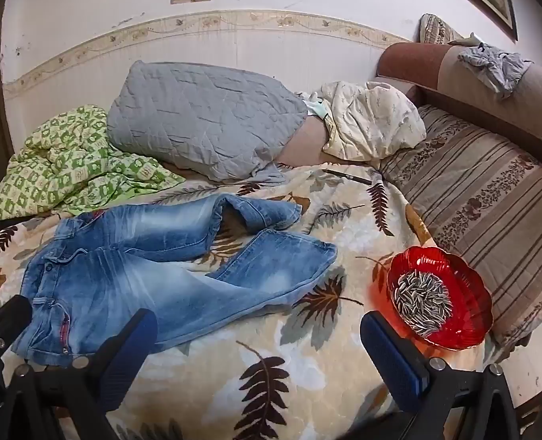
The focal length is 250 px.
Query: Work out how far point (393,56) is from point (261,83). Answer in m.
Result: Just about 0.658 m.
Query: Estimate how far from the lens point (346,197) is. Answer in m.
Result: 0.591 m, roughly.
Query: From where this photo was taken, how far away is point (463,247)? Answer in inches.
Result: About 14.5 in.
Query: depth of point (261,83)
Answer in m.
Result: Looks like 0.650 m.
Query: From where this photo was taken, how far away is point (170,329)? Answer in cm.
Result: Depth: 26.0 cm.
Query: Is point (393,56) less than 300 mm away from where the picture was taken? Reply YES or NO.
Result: NO.
